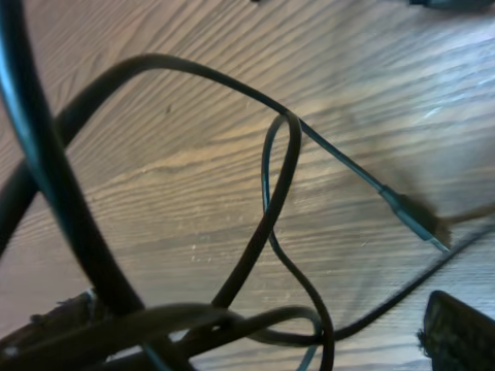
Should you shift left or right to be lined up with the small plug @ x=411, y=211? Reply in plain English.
Right!
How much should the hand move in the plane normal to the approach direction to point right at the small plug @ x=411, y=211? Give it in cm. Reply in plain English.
Move the gripper 8.0 centimetres to the right and 2.4 centimetres down.
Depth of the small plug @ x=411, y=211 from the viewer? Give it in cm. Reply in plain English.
That's 19.5 centimetres.
